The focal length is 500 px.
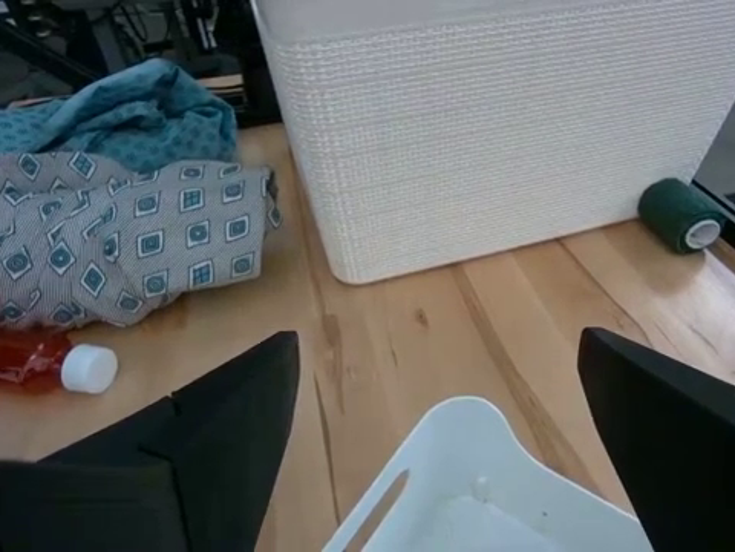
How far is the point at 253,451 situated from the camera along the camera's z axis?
0.081m

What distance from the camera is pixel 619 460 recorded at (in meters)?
0.091

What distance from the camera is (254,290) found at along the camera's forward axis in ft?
1.331

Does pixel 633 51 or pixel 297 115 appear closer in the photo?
pixel 297 115

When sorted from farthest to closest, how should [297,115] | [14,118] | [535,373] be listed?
[14,118] > [535,373] > [297,115]

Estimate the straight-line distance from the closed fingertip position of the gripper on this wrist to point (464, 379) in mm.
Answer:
228

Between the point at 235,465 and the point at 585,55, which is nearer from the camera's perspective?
the point at 235,465

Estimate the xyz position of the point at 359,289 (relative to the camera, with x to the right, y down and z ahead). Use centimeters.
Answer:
(-0.6, 1.0, 39.8)

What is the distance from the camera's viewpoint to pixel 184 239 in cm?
35.9

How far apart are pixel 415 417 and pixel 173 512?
261 mm

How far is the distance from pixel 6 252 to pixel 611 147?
444 millimetres

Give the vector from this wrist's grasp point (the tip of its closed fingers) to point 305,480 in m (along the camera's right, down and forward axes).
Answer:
(-0.054, 0.097, 0.178)

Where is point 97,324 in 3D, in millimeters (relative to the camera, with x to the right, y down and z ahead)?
(-202, 36, 389)

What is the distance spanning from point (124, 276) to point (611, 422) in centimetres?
33.2

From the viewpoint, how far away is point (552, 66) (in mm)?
314

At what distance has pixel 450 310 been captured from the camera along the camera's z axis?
14.69 inches

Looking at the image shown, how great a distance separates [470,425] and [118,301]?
26.0cm

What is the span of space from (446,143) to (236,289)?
202mm

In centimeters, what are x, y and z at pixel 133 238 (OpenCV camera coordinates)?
(-15.7, -2.5, 35.0)

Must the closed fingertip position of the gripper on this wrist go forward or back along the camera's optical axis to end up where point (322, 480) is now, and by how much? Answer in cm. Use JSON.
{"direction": "forward", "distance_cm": 17.7}

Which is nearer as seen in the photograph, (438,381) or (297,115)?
(297,115)

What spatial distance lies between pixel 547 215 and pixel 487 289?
8.3cm

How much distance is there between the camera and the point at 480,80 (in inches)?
12.01

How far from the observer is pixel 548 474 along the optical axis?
215 mm

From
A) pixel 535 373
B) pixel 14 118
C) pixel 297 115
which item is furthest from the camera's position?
pixel 14 118

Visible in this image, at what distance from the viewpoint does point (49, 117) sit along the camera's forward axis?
47.5 cm

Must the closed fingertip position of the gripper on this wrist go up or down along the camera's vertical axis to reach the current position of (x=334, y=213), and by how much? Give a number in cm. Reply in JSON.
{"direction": "up", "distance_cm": 6.1}
